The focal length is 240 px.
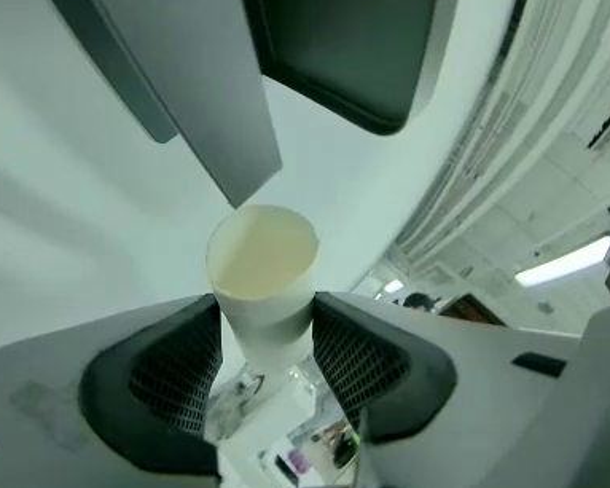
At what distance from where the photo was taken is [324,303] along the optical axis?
0.111 meters

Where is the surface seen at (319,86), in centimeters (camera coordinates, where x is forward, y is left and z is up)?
(9.8, -0.9, 7.3)

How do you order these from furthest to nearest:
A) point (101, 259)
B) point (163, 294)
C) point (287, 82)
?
1. point (163, 294)
2. point (101, 259)
3. point (287, 82)

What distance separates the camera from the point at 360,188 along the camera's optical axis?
1.338 ft

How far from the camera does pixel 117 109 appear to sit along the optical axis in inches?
2.88

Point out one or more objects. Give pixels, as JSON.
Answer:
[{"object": "bare cardboard tube", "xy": [263, 262]}]

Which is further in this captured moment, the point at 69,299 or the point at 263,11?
the point at 69,299

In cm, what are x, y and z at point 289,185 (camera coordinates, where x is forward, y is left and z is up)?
(22.8, 1.5, 5.6)

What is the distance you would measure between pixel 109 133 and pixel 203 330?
0.320ft

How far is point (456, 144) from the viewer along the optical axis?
1.636 m

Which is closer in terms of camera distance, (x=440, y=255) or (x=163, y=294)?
(x=163, y=294)

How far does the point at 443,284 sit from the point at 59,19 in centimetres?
464.2

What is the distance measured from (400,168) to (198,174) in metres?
0.514

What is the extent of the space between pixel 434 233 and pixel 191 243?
3134 mm

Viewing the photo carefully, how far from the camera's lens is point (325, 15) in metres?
0.061

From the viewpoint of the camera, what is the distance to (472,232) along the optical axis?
7.951 ft

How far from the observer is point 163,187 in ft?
0.407

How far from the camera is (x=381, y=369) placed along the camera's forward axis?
0.263 ft
